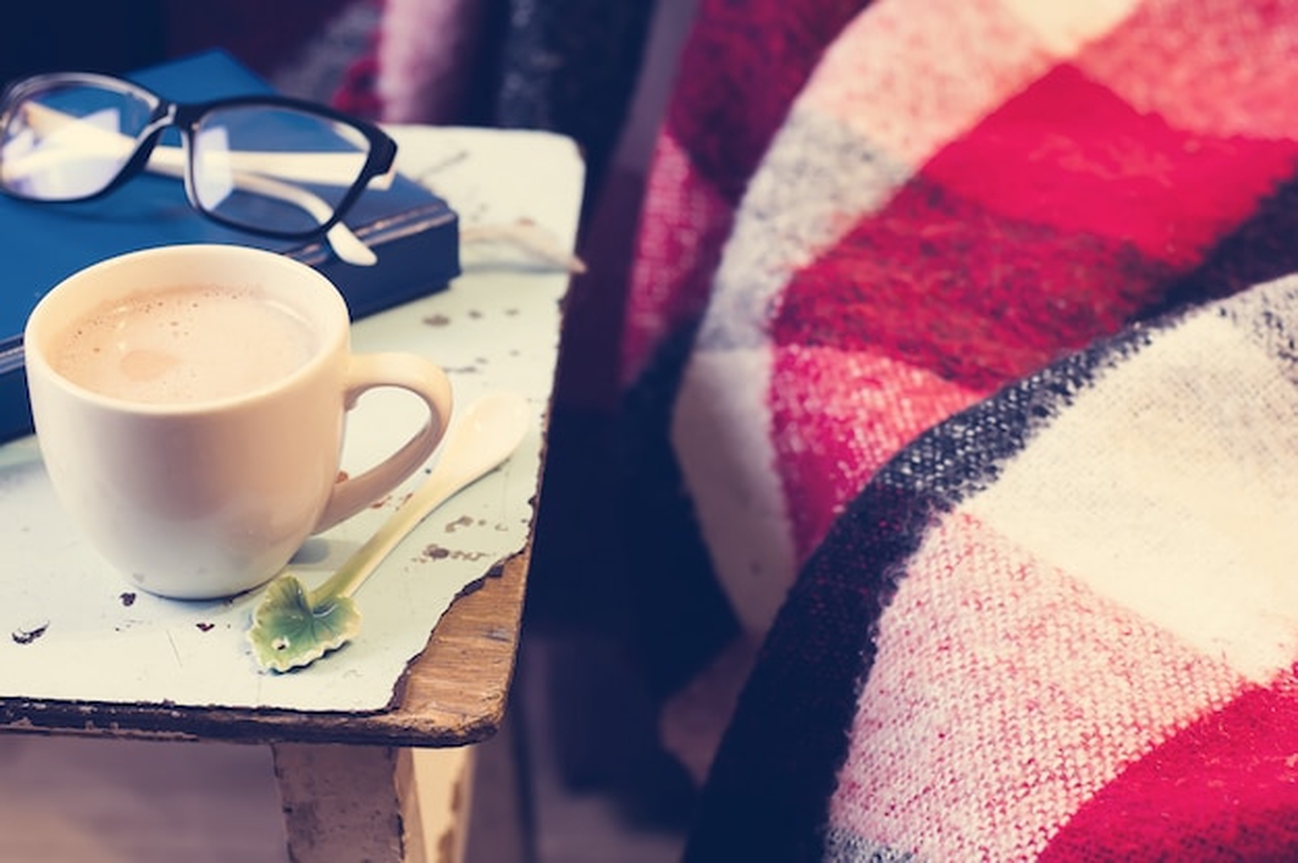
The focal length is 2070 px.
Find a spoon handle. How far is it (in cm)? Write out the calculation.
Position in the image: (392, 532)
Opposite edges: (314, 602), (453, 471)
Apparent size = sqrt((453 - 314)**2 + (602 - 471)**2) = 191 px
Actual size ~ 5.3 cm
Distance = focal length * actual size / apparent size = 2070 * 5.3 / 191 = 57.4 cm
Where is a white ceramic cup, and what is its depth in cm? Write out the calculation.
Position in the image: (222, 444)
Opposite edges: (36, 420), (442, 424)
Apparent size = sqrt((442 - 36)**2 + (424 - 420)**2) = 406 px
Actual size ~ 10.2 cm
Distance = focal length * actual size / apparent size = 2070 * 10.2 / 406 = 52.0 cm
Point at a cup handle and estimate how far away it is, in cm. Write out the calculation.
Position in the image: (411, 449)
Opposite edges: (326, 530), (419, 357)
Apparent size = sqrt((419 - 326)**2 + (530 - 357)**2) = 196 px
Actual size ~ 5.1 cm
Distance = focal length * actual size / apparent size = 2070 * 5.1 / 196 = 53.9 cm
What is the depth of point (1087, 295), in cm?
73.9
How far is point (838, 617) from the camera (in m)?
0.629
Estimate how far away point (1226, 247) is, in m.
0.750
